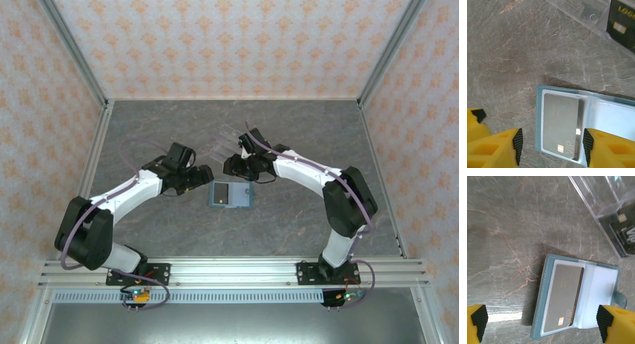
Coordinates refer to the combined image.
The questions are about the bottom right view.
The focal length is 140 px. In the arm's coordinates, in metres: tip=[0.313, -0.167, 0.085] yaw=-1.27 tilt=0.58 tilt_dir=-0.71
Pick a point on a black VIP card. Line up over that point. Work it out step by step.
Black VIP card: pixel (634, 232)
Spot straight below the gripper: (511, 282)
Error right in the picture ≈ 0.166 m
Error up in the picture ≈ 0.055 m
Picture right, in the arm's axes = (cos(yaw), sin(yaw)) = (cos(-1.27), sin(-1.27)) = (0.296, -0.955)
Picture up, in the arm's axes = (-sin(yaw), cos(yaw)) = (0.955, 0.296)
Move = error right × picture right + error up × picture up = 0.166 × (0.296, -0.955) + 0.055 × (0.955, 0.296) = (0.102, -0.142) m
New position = tip + move = (0.313, -0.167) + (0.102, -0.142) = (0.415, -0.309) m
Length of the move = √(0.102² + (-0.142)²) = 0.175 m
Lined up already (within 0.02 m)? 0.175 ≥ 0.02, so no
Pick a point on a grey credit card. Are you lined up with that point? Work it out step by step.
Grey credit card: pixel (564, 295)
Spot straight below the gripper: (511, 282)
Error right in the picture ≈ 0.066 m
Error up in the picture ≈ -0.025 m
Picture right, in the arm's axes = (cos(yaw), sin(yaw)) = (cos(-1.27), sin(-1.27)) = (0.296, -0.955)
Picture up, in the arm's axes = (-sin(yaw), cos(yaw)) = (0.955, 0.296)
Move = error right × picture right + error up × picture up = 0.066 × (0.296, -0.955) + (-0.025) × (0.955, 0.296) = (-0.004, -0.070) m
New position = tip + move = (0.313, -0.167) + (-0.004, -0.070) = (0.309, -0.237) m
Length of the move = √((-0.004)² + (-0.070)²) = 0.070 m
Lined up (within 0.02 m)? 0.070 ≥ 0.02, so no
